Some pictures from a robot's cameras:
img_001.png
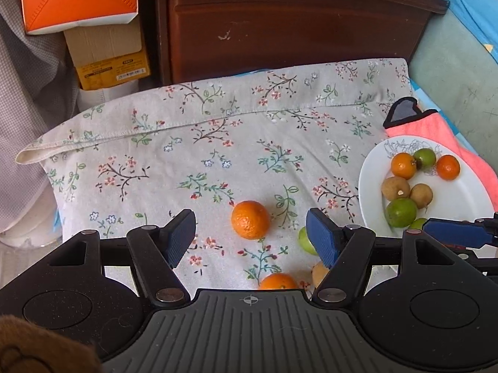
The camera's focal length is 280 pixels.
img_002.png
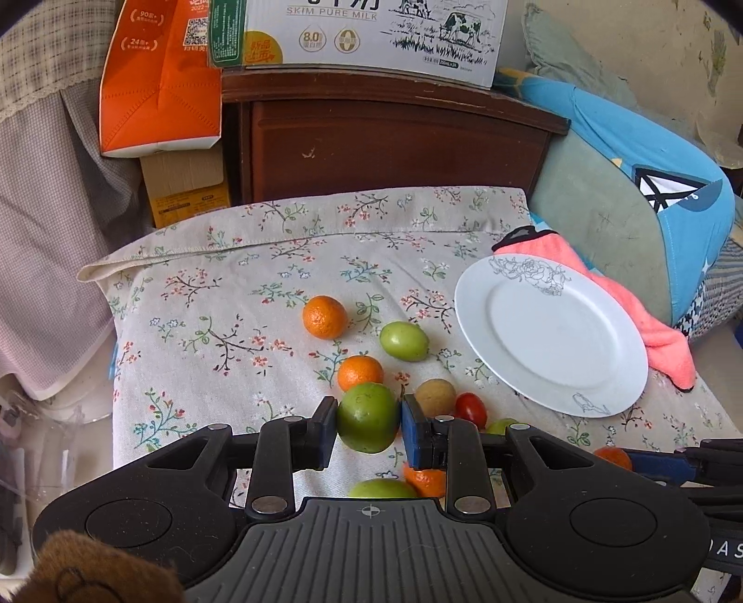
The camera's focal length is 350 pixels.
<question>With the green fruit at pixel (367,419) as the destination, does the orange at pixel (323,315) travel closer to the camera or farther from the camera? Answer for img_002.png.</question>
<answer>closer</answer>
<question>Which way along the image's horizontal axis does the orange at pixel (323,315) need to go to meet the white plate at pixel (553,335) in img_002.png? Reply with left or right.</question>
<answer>right</answer>
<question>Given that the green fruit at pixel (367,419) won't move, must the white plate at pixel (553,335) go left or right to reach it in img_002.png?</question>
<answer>left</answer>
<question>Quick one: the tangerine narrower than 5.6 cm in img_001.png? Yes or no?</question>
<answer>yes</answer>
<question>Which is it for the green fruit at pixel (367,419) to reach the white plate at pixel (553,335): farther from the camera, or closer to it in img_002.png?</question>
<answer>farther</answer>
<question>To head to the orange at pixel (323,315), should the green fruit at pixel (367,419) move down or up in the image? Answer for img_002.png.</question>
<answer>up</answer>
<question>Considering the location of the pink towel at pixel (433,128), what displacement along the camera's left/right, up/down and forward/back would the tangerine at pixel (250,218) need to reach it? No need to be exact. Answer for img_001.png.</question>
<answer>25 cm right, then 8 cm up, then 11 cm forward</answer>
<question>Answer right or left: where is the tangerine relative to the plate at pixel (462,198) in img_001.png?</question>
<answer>left</answer>
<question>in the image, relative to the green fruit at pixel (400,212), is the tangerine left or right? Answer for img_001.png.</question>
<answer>left</answer>
